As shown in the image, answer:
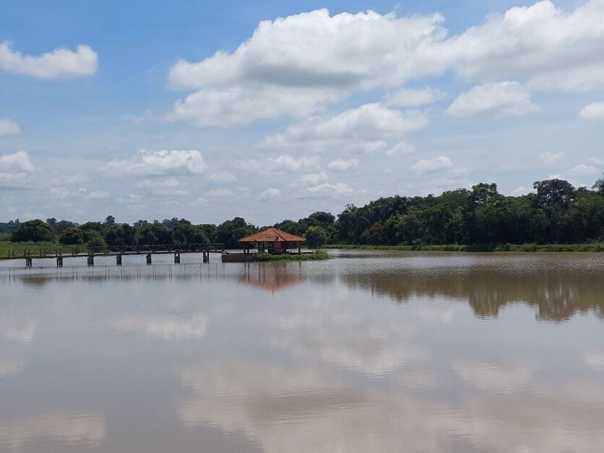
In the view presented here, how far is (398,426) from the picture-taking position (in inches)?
324

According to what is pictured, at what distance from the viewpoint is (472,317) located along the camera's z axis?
60.7ft

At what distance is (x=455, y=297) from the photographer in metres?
23.9

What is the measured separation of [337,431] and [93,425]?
3.26 m

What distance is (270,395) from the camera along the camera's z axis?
9.85 m

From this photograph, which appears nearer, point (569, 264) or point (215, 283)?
point (215, 283)

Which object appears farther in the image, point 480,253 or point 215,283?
point 480,253

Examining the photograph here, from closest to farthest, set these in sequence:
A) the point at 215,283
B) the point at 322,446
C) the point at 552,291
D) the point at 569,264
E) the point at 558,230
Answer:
the point at 322,446 < the point at 552,291 < the point at 215,283 < the point at 569,264 < the point at 558,230

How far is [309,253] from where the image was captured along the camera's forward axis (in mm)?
67191

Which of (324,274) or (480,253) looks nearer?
(324,274)

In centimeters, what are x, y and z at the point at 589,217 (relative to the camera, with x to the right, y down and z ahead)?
(3148, -85, 7182)

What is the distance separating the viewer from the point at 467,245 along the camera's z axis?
3152 inches

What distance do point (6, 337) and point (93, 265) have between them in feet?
140

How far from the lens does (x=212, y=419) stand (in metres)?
8.70

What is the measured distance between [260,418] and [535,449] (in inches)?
138

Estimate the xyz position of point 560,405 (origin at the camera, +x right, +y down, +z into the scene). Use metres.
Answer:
(3.66, 2.55, 9.14)

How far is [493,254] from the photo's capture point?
69499 mm

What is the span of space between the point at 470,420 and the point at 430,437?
0.96m

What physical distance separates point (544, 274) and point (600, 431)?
2958 centimetres

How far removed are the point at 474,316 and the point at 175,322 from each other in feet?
28.5

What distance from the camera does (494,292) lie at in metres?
25.9

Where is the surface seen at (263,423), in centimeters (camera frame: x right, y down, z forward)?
(-52, 261, 841)

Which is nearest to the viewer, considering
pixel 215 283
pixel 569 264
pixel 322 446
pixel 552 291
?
pixel 322 446
